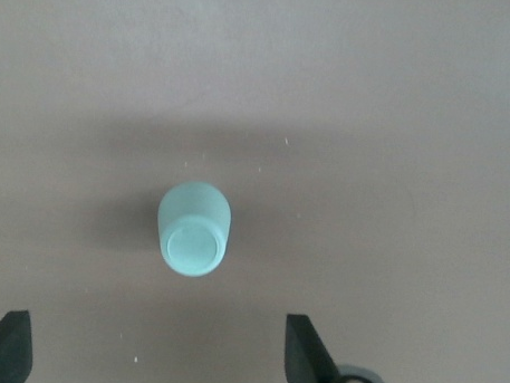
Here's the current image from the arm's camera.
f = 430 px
1. In which direction and by how much should the end effector translate sideways to align with the light blue cup?
0.6 in right
2. Determine if the end effector, advanced 7 in along its pointing direction, would still be short of the light blue cup.
A) Yes
B) No
A
